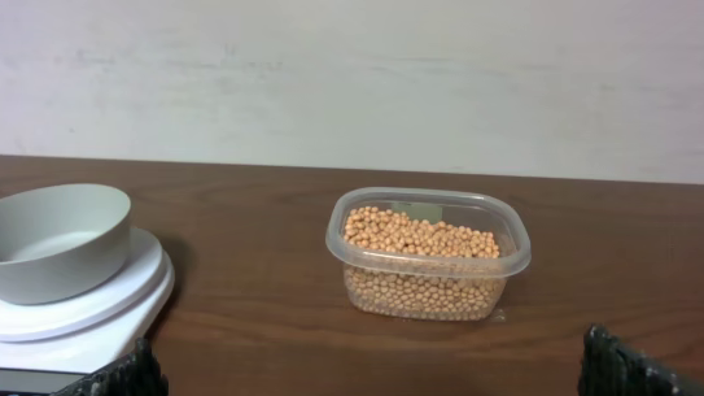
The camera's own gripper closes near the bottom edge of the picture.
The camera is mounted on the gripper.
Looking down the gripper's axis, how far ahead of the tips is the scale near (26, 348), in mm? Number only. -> 155
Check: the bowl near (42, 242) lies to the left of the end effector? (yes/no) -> yes
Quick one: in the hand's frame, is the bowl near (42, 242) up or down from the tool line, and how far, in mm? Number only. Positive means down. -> 87
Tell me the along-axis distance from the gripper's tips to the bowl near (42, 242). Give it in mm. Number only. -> 250
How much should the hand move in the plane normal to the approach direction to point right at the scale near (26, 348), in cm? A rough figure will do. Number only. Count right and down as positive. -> [-23, 12]
